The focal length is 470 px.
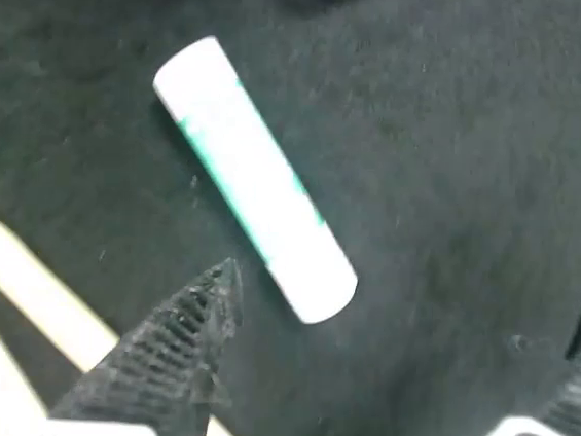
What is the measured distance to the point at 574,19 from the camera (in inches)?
6.40

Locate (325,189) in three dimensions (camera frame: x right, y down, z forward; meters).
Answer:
(0.012, -0.009, 0.154)

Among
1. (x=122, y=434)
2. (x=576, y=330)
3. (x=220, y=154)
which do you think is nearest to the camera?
(x=122, y=434)

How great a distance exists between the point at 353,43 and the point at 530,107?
0.066 meters

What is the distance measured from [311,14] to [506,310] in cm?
12.3

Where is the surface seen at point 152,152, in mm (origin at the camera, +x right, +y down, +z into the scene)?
(-43, -20, 144)

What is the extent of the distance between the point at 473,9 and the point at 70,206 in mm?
144

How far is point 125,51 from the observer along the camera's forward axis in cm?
13.9

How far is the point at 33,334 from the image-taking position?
14.3 cm

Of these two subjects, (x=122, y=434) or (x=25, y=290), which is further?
(x=25, y=290)

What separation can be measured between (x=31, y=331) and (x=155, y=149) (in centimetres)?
6.8

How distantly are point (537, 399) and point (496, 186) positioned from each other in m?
0.083

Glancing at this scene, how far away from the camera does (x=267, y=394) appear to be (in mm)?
159

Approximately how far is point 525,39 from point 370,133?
0.205 ft

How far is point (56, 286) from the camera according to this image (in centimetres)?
14.2

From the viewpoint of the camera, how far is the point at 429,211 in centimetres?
16.2

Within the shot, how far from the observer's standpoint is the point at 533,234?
0.556 feet

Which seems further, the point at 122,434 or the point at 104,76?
the point at 104,76

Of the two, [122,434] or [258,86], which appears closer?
[122,434]

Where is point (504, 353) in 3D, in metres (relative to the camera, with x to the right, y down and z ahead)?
(0.078, 0.049, 0.173)

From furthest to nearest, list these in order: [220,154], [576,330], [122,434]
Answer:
[576,330] → [220,154] → [122,434]

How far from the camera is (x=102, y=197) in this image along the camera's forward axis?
0.467ft

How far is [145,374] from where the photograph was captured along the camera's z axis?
9.0 cm
